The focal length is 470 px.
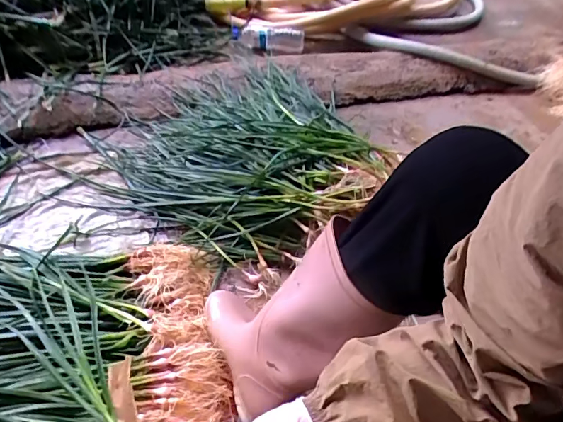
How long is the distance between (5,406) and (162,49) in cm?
93.3

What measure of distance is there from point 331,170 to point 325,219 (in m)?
0.104

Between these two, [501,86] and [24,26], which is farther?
[501,86]

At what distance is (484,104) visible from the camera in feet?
4.092

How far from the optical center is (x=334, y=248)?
0.515 m

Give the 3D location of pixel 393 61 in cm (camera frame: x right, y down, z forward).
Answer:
(29.3, -39.1, 122.6)

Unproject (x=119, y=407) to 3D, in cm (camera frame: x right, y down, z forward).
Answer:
(-20.2, 24.5, 58.4)

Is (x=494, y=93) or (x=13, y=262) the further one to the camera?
(x=494, y=93)

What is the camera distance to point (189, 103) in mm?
1136

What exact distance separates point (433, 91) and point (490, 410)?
1023 millimetres

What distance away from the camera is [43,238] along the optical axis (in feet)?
2.981

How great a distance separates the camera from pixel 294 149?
36.86 inches

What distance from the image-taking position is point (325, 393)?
389mm

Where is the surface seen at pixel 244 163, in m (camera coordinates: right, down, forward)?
(-0.074, -0.096, 0.939)

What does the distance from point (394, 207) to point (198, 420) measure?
42.9cm

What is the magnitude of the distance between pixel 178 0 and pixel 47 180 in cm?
68.3

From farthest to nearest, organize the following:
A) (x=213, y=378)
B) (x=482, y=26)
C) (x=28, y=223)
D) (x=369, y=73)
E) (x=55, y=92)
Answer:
(x=482, y=26) → (x=369, y=73) → (x=55, y=92) → (x=28, y=223) → (x=213, y=378)

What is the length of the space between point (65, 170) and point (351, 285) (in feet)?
2.470

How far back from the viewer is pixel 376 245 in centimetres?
47.6

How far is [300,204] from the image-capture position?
879 millimetres

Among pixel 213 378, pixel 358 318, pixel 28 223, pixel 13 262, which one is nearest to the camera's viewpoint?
pixel 358 318

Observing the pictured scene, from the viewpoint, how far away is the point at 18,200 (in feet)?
3.114

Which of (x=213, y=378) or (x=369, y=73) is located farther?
(x=369, y=73)
